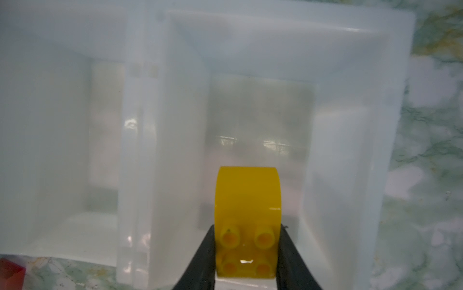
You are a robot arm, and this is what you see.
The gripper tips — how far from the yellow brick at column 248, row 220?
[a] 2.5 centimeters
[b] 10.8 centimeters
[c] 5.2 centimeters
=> a
